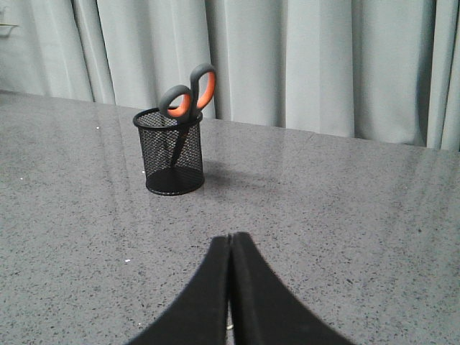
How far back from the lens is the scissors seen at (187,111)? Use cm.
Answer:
40.4 cm
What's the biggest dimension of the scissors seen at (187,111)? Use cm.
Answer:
7.4 cm
